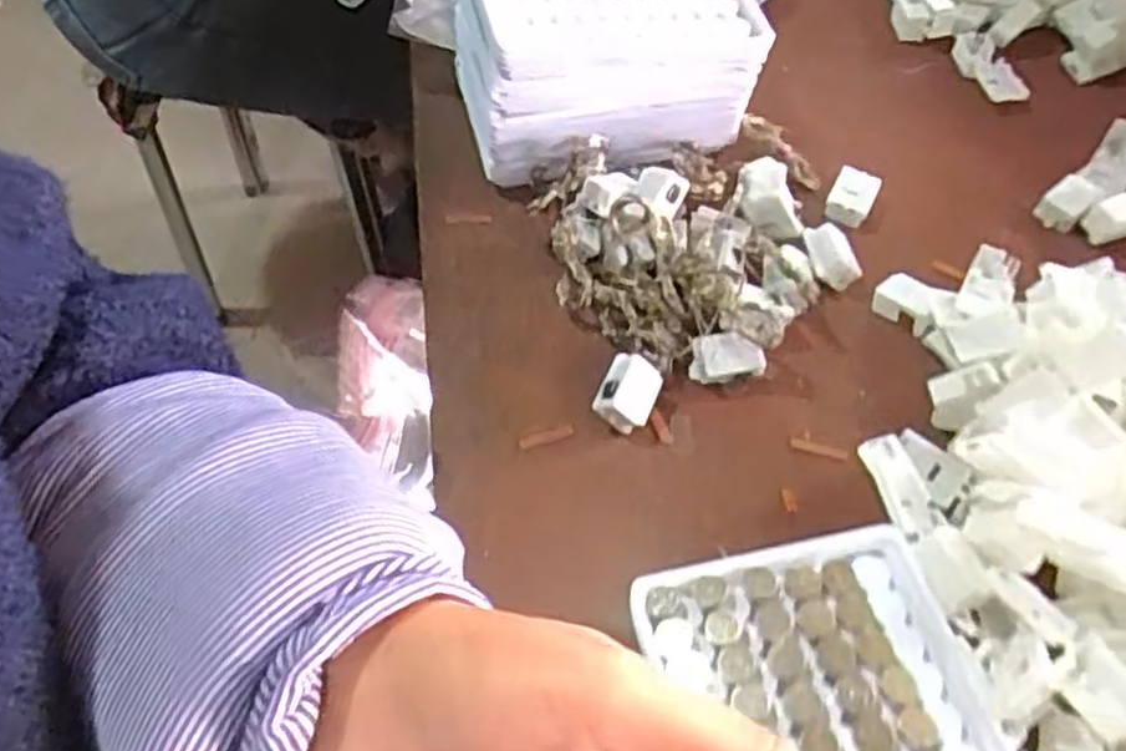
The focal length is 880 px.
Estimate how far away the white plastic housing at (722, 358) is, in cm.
36.6
